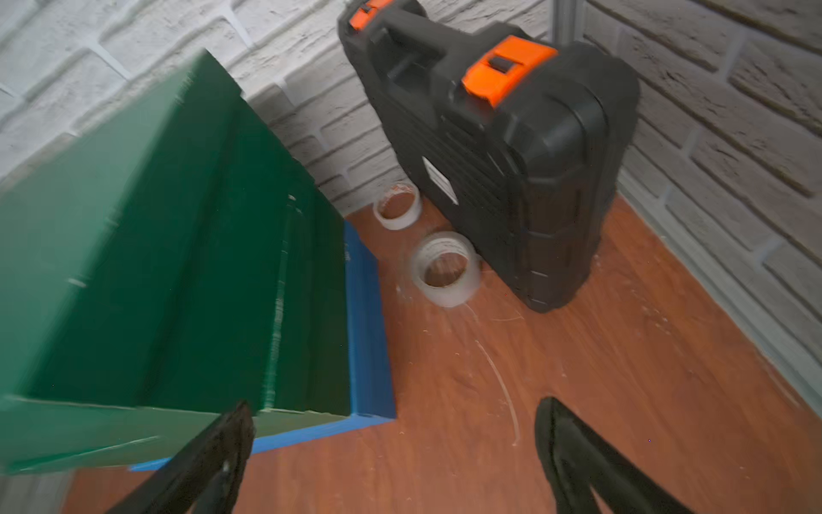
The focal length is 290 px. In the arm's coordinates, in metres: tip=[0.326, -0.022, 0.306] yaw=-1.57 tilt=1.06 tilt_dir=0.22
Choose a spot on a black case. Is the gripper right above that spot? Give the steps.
Black case: at (529, 157)
Spot straight below the gripper: (495, 439)
Error right in the picture ≈ 0.067 m
Error up in the picture ≈ 0.127 m
Picture right, in the arm's axes = (cos(yaw), sin(yaw)) = (cos(-1.57), sin(-1.57)) = (0.001, -1.000)
Picture up, in the arm's axes = (-sin(yaw), cos(yaw)) = (1.000, 0.001)
Move = error right * picture right + error up * picture up = 0.067 * (0.001, -1.000) + 0.127 * (1.000, 0.001) = (0.127, -0.067) m
Target = tip + move = (0.326, -0.022) + (0.127, -0.067) = (0.453, -0.089) m
Distance to move = sqrt(0.127^2 + (-0.067)^2) = 0.144 m
Lined up (within 0.02 m)? 0.144 >= 0.02, so no
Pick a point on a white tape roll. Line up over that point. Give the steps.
White tape roll: at (441, 243)
Spot straight below the gripper: (495, 439)
Error right in the picture ≈ -0.039 m
Error up in the picture ≈ 0.241 m
Picture right, in the arm's axes = (cos(yaw), sin(yaw)) = (cos(-1.57), sin(-1.57)) = (0.001, -1.000)
Picture up, in the arm's axes = (-sin(yaw), cos(yaw)) = (1.000, 0.001)
Move = error right * picture right + error up * picture up = -0.039 * (0.001, -1.000) + 0.241 * (1.000, 0.001) = (0.241, 0.039) m
Target = tip + move = (0.326, -0.022) + (0.241, 0.039) = (0.567, 0.017) m
Distance to move = sqrt(0.241^2 + 0.039^2) = 0.244 m
Already lined up (within 0.02 m)? 0.244 >= 0.02, so no
